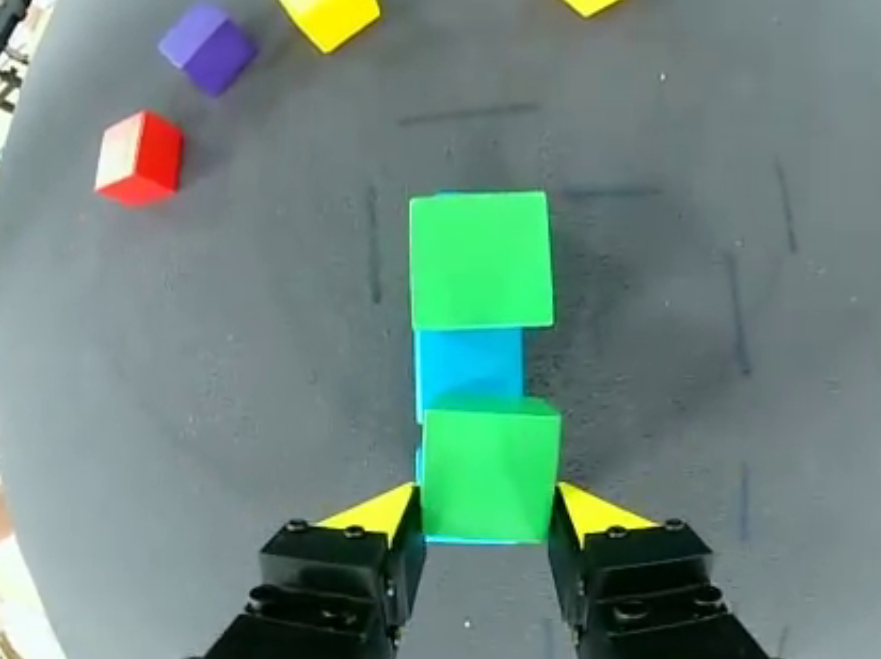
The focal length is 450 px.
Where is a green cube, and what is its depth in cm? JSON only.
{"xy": [476, 244], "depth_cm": 9.5}
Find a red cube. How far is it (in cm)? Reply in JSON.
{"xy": [139, 150], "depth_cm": 12.7}
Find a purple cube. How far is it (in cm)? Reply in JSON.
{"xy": [205, 43], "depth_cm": 12.8}
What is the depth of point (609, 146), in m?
0.154
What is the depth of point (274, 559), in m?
0.060
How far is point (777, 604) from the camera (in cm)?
14.9
